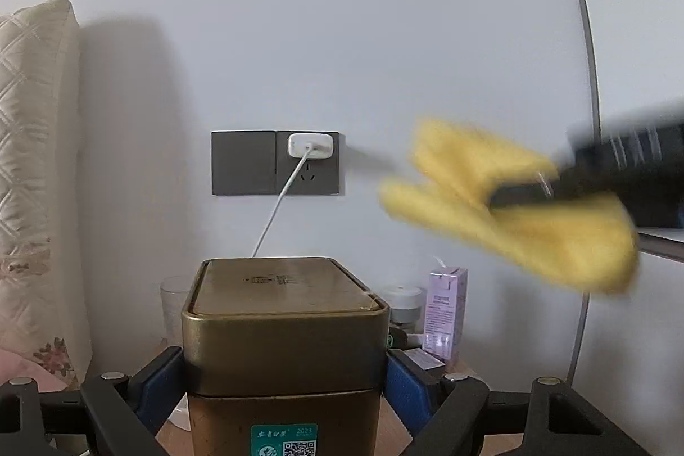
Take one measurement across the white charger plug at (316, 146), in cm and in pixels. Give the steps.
Actual size ≈ 7.2 cm
Edges: (287, 146), (334, 146)
Apparent size = 334 − 287 = 47 px
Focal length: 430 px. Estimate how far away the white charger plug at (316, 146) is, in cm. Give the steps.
Distance = focal length × actual size / apparent size = 430 × 7.2 / 47 = 65.9 cm
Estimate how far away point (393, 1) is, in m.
0.612
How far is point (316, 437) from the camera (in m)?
0.132
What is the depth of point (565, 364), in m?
0.680
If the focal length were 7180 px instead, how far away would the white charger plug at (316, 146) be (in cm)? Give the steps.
Distance = focal length × actual size / apparent size = 7180 × 7.2 / 47 = 1099.9 cm
